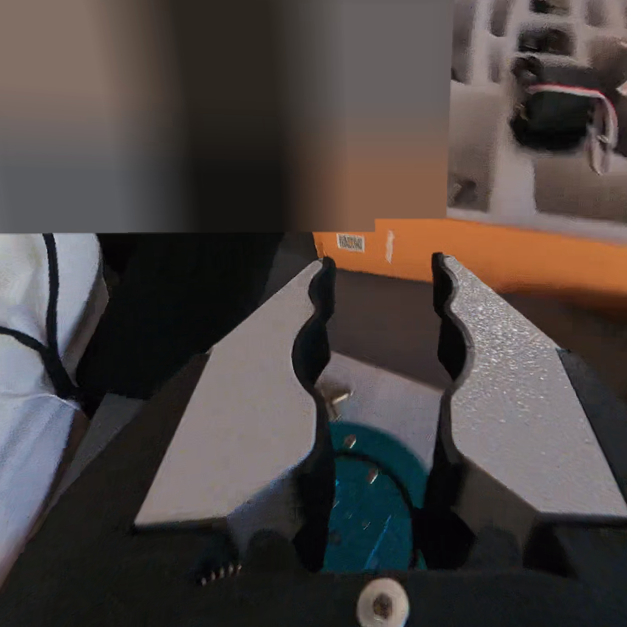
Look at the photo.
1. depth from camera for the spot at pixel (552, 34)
365 millimeters
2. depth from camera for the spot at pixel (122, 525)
69 millimeters
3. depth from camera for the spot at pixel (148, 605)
59 millimeters
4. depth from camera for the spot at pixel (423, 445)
288 millimeters
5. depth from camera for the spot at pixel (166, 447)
80 millimeters
